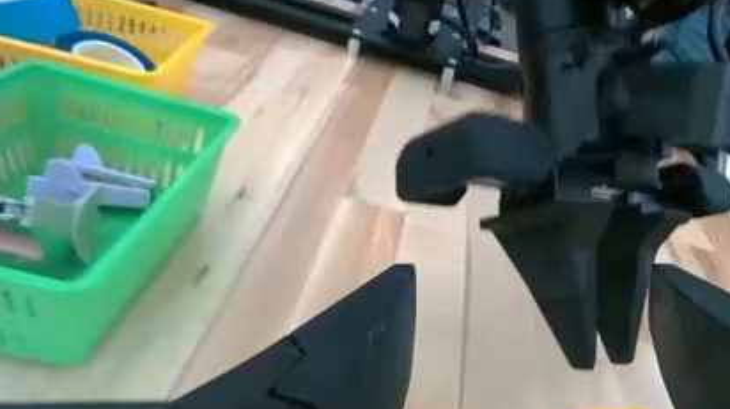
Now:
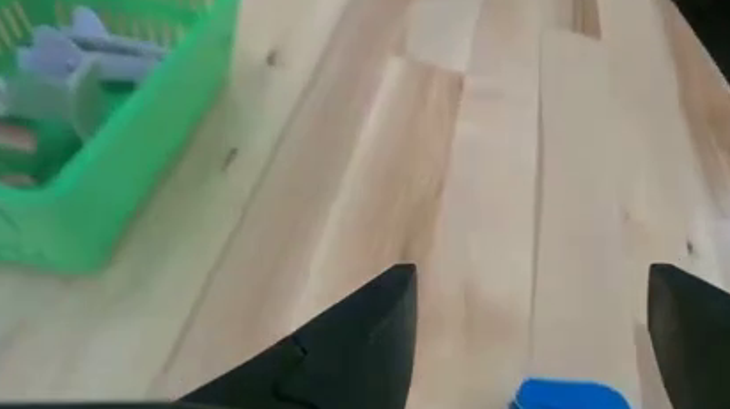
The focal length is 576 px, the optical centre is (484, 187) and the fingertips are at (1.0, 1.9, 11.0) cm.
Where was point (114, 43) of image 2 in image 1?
[110, 175]
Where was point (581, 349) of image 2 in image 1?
out of view
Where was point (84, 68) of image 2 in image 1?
[89, 193]
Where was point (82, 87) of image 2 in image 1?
[85, 209]
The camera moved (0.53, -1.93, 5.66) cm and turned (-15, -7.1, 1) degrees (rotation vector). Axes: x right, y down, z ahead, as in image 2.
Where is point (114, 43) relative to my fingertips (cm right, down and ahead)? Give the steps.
In image 1: (110, 175)
Lens distortion: small
Without the rotation = (110, 175) rotated by (15, 7.1, -1) degrees = (191, 32)
Shift in x = 191 - 114 = 77 px
Pixels from centre = 191 - 484 = -293 px
Depth = (focal length * move right - pixels from centre * move ahead) / shift = (576 * 0.53 - (-293) * 5.66) / 77 = (305.28 - (-1658.38)) / 77 = 1963.66 / 77 = 25.5 cm
Right of the camera ~ -16.6 cm
Down from the camera ~ -6.5 cm
Offset = (right, down, depth) - fingertips = (-16.6, -6.5, 25.5) - (1.0, 1.9, 11.0) = (-17.6, -8.4, 14.5) cm
Would closing now pinch that exact spot? no
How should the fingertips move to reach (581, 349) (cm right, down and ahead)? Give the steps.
In image 1: out of view, so can't triangulate
Depth by eye ~ 22.2 cm
Right of the camera = (x - centre x) * depth / focal length = (581 - 484) * 22.2 / 576 = 3.7 cm
Down from the camera = (y - centre y) * depth / focal length = (349 - 187) * 22.2 / 576 = 6.2 cm
Offset = (right, down, depth) - fingertips = (3.7, 6.2, 22.2) - (1.0, 1.9, 11.0) = (2.7, 4.3, 11.2) cm
Would closing now pinch that exact spot? no
